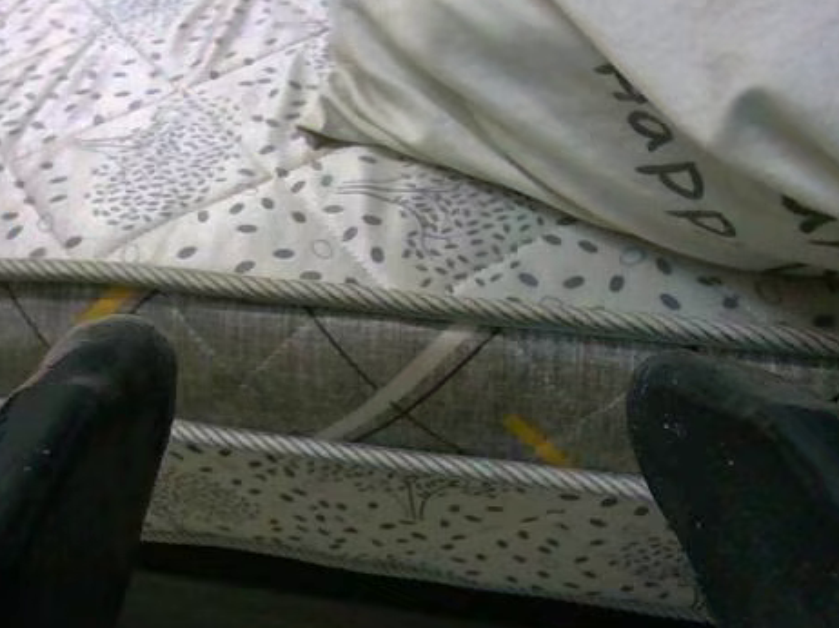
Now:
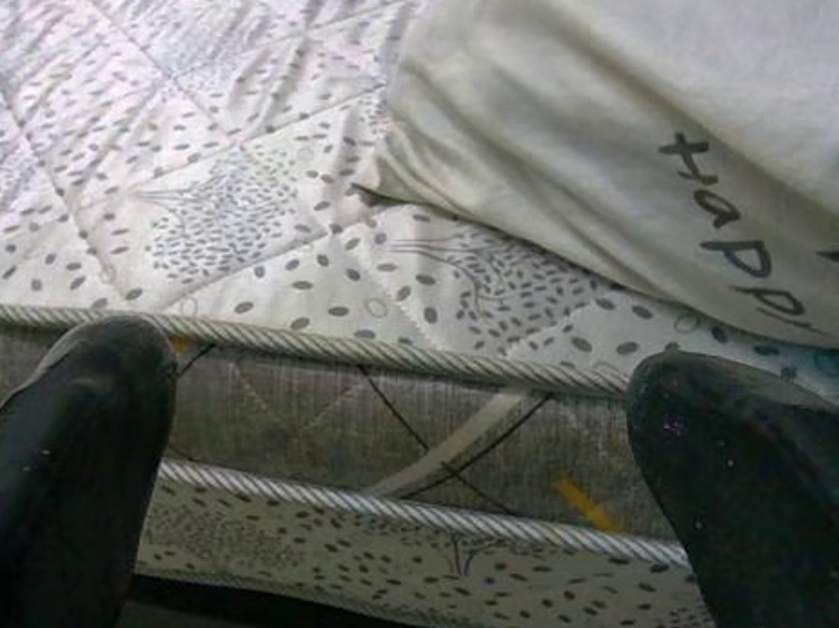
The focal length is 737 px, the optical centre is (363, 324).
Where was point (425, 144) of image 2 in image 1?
[369, 83]
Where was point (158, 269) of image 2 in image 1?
[98, 216]
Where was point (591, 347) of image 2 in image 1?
[537, 282]
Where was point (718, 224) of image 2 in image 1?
[652, 146]
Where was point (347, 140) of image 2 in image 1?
[292, 84]
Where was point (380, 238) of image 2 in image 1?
[326, 180]
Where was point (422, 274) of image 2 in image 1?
[368, 215]
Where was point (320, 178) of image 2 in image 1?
[265, 122]
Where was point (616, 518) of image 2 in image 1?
[565, 452]
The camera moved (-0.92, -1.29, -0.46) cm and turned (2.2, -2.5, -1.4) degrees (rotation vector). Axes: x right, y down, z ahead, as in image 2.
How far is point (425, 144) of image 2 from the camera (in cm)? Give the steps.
Same point in image 1: (369, 83)
Lens distortion: small
Corrected for the turn = (369, 83) rotated by (-2.2, 2.5, 1.4) degrees = (406, 114)
Parallax in y = 114 − 144 = -30 px
Pixels from centre = 114 − 324 = -210 px
Depth = (focal length × move down − pixels from centre × move ahead) ÷ parallax = (737 × (-1.29) − (-210) × (-0.46)) ÷ (-30) = (-950.73 − 96.6) ÷ (-30) = -1047.33 ÷ (-30) = 34.9 cm
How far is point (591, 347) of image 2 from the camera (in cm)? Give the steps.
Same point in image 1: (537, 282)
Lens distortion: small
Corrected for the turn = (537, 282) rotated by (-2.2, 2.5, 1.4) degrees = (572, 315)
Parallax in y = 315 − 347 = -32 px
Pixels from centre = 315 − 324 = -9 px
Depth = (focal length × move down − pixels from centre × move ahead) ÷ parallax = (737 × (-1.29) − (-9) × (-0.46)) ÷ (-32) = (-950.73 − 4.14) ÷ (-32) = -954.87 ÷ (-32) = 29.8 cm
